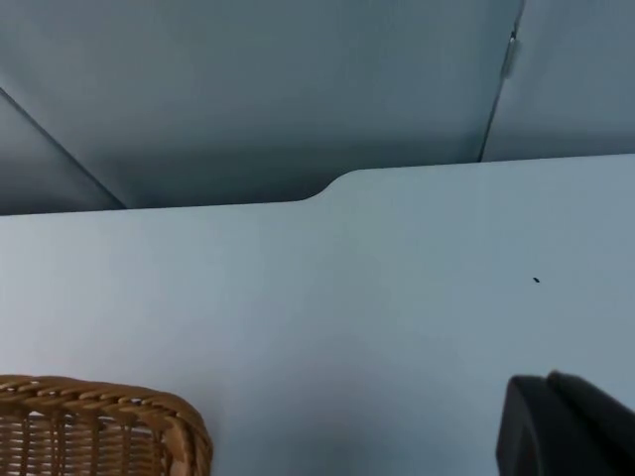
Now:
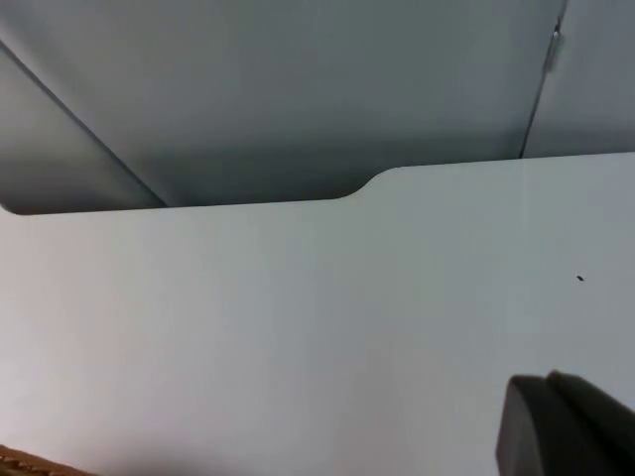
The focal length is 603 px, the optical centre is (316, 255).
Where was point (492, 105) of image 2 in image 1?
[451, 109]
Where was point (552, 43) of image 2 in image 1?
[509, 49]
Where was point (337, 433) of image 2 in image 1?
[298, 438]
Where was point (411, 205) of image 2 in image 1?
[372, 208]
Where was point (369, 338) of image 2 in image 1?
[330, 341]
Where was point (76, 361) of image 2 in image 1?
[30, 367]
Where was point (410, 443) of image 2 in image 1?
[370, 446]
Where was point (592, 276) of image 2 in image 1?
[548, 278]
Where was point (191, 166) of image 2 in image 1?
[150, 166]
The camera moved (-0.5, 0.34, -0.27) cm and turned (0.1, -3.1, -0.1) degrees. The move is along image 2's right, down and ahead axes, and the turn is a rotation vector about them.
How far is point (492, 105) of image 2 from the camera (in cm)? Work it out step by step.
Match in image 1: (451, 109)
Lens distortion: small
With the camera's turn undone = (451, 109) rotated by (-0.1, 3.1, 0.1) degrees = (486, 108)
Parallax in x = 486 - 492 = -6 px, too small to triangulate
Depth ≈ 52.3 cm
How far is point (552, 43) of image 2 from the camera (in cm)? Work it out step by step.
Match in image 1: (509, 49)
Lens distortion: small
With the camera's turn undone = (509, 49) rotated by (-0.1, 3.1, 0.1) degrees = (546, 47)
Parallax in x = 546 - 552 = -6 px, too small to triangulate
Depth ≈ 44.8 cm
